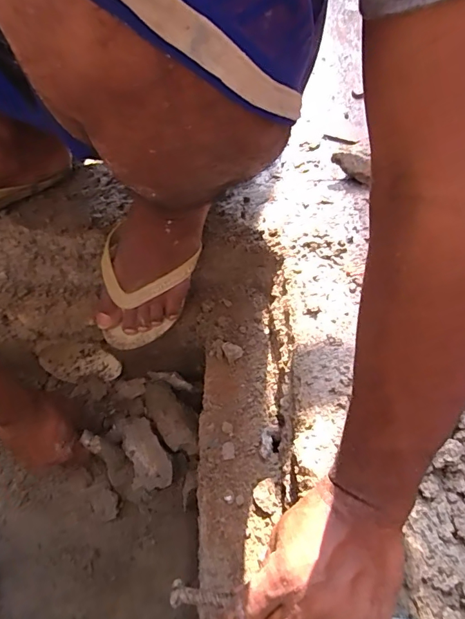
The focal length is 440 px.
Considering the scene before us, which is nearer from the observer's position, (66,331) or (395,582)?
(395,582)

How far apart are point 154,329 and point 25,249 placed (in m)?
0.198

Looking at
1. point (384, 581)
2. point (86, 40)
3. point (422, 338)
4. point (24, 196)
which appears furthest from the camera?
point (24, 196)

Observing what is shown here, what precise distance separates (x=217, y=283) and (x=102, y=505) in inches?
12.97

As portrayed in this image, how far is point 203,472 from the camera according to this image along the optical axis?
44.8 centimetres

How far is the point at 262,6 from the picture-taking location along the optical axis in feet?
0.477

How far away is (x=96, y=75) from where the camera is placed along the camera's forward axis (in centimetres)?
14.4

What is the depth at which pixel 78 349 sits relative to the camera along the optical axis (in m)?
0.696

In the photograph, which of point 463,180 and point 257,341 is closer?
point 463,180

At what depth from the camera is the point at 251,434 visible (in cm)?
46.9

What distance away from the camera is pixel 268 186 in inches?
24.39

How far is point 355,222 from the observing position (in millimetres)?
573

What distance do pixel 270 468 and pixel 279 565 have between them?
0.153m

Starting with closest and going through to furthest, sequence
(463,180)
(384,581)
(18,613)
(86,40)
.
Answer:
(86,40), (463,180), (384,581), (18,613)

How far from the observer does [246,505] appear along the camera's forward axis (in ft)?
1.385

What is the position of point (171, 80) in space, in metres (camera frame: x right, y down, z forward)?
(-0.021, -0.078, 0.149)

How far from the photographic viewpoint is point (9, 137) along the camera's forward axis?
1.755ft

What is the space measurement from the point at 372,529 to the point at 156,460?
12.89 inches

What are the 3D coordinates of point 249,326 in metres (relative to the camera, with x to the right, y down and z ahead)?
(0.022, 0.022, 0.556)

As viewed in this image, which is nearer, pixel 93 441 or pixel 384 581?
pixel 384 581

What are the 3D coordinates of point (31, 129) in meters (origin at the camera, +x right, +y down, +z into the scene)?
(-0.260, -0.234, 0.568)

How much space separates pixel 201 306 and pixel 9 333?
25.4 cm

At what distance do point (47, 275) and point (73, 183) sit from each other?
0.456 ft
